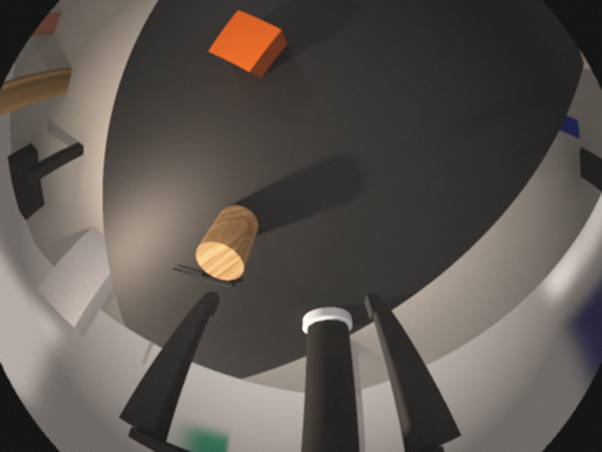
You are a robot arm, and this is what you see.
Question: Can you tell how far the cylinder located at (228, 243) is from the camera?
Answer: 174 mm

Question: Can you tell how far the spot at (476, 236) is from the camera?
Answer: 238 mm

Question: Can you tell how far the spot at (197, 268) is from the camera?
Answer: 291 mm

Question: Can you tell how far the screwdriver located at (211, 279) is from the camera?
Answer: 287 mm

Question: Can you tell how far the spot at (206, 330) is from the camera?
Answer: 416 mm

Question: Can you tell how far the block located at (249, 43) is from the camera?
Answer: 104 mm

